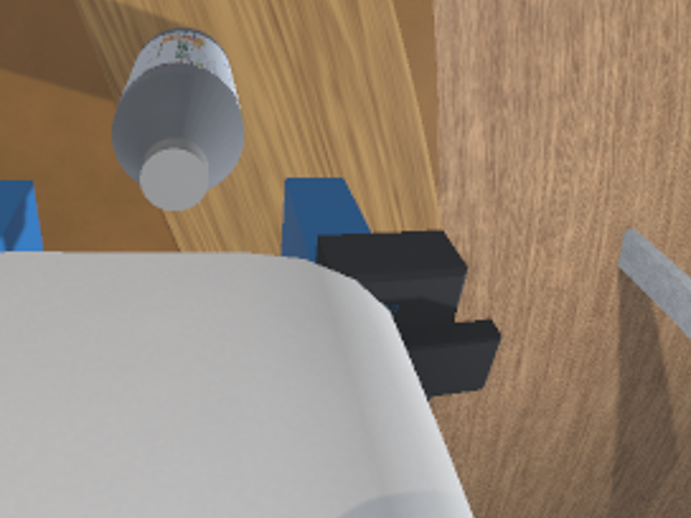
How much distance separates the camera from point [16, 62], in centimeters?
About 35.6 centimeters

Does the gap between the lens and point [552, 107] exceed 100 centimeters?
Yes

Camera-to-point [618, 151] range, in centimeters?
About 171.5 centimeters

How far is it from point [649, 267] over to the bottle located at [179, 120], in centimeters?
About 187.2 centimeters

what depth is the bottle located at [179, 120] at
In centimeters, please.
About 25.8 centimeters

